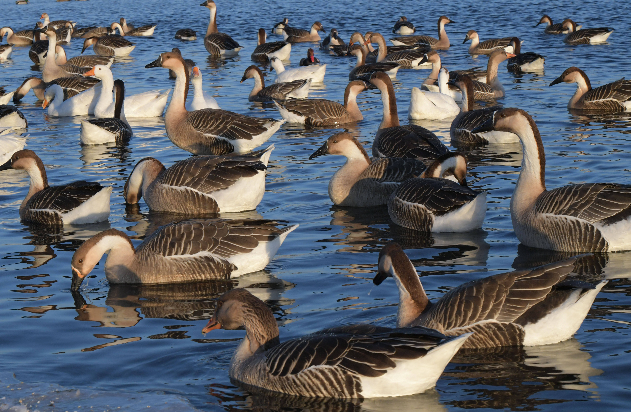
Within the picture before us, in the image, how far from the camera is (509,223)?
10.8m

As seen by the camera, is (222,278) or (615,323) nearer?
(615,323)

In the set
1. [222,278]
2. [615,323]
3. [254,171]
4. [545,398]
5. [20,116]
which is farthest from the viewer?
[20,116]

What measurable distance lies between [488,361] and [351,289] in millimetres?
2144

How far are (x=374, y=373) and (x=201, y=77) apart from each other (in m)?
17.5

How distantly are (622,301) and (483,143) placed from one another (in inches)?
325

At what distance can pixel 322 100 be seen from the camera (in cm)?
1819

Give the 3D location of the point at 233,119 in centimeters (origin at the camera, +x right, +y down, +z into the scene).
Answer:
(-157, -165, 1533)

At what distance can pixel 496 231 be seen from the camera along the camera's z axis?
10456 mm

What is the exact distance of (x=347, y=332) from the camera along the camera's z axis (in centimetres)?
625

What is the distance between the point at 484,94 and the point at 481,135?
457cm

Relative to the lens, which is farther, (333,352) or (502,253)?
(502,253)

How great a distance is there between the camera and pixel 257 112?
2007 centimetres

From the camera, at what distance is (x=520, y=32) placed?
106 feet

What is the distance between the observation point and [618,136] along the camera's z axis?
49.7 ft

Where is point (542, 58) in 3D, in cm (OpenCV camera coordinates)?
(669, -435, 2368)

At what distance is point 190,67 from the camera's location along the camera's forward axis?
23501 millimetres

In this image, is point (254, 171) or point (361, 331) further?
point (254, 171)

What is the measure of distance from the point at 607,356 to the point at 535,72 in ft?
61.3

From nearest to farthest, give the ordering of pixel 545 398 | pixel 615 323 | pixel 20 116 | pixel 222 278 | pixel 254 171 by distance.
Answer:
1. pixel 545 398
2. pixel 615 323
3. pixel 222 278
4. pixel 254 171
5. pixel 20 116

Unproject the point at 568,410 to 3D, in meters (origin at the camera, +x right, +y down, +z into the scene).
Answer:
(1.79, 1.44, 5.66)

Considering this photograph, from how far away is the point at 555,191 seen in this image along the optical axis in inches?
370

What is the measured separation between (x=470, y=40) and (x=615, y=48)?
7.05 metres
